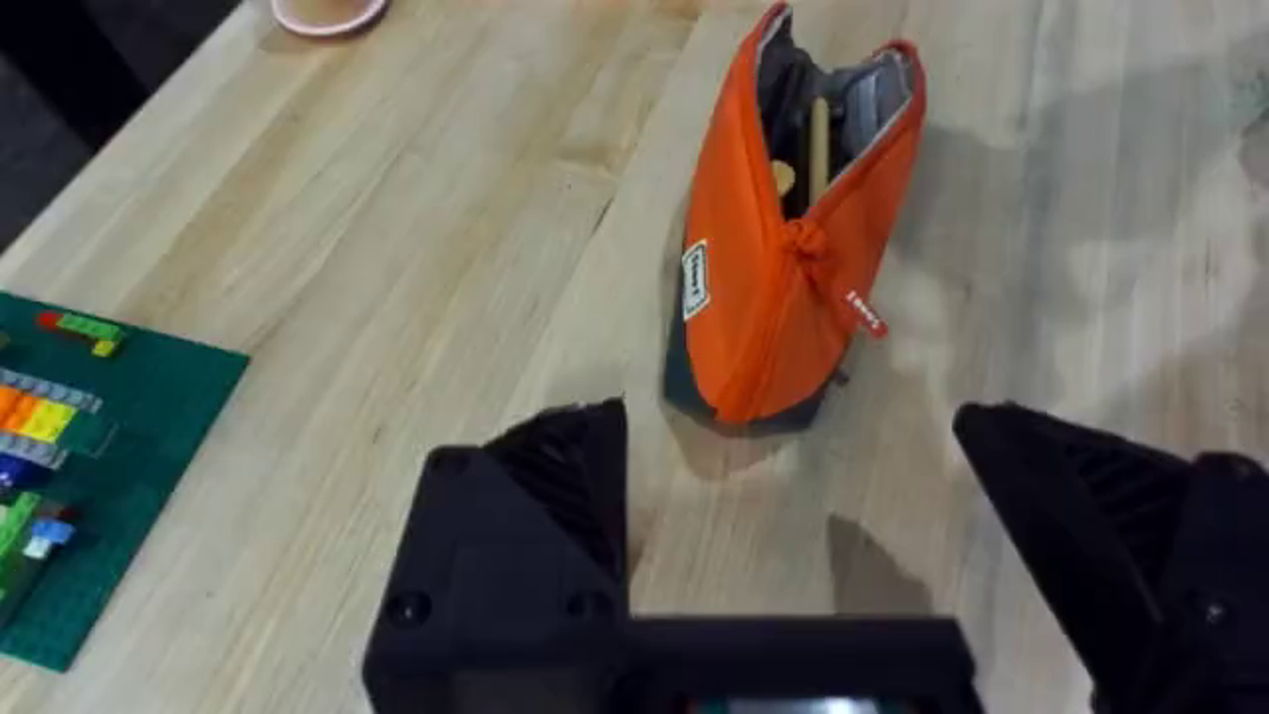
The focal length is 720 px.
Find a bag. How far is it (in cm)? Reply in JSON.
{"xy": [764, 280], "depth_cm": 29.9}
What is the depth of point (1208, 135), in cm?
45.2
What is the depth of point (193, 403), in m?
0.369
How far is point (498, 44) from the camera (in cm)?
49.6
